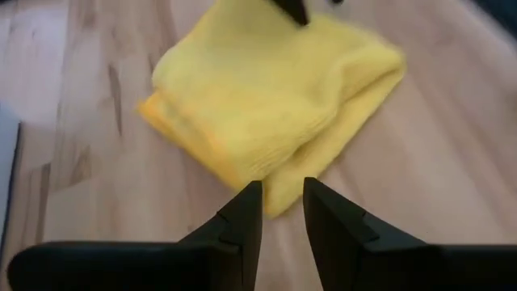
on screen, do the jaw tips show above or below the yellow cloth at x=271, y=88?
Below.

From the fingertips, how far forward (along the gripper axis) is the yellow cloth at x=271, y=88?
80 mm.

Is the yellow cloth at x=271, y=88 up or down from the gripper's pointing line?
Up.

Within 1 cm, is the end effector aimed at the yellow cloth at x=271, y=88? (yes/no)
No.

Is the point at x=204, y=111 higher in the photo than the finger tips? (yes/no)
Yes.

